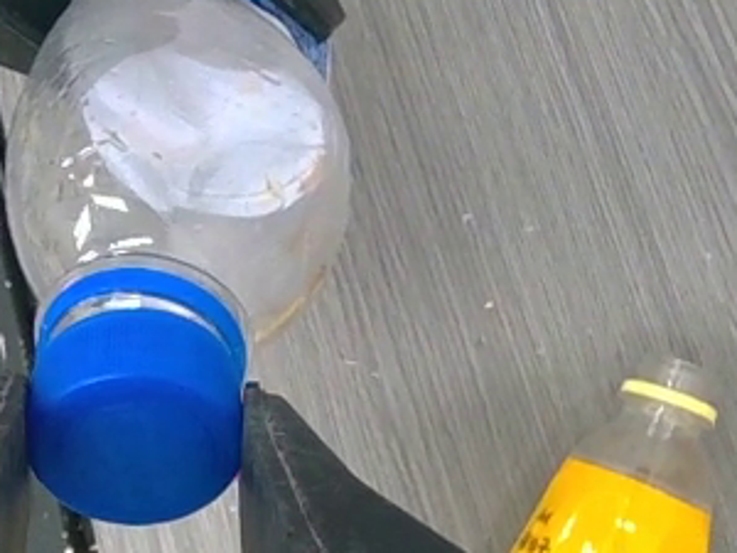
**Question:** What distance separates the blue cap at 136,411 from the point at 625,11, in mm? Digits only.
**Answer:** 345

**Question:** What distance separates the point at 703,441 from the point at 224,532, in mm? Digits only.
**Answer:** 176

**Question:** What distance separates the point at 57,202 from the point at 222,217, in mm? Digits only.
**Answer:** 26

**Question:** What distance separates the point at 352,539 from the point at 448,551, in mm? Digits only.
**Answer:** 8

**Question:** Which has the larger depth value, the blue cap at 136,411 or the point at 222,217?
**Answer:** point at 222,217

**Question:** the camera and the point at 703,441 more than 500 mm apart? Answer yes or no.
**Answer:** no

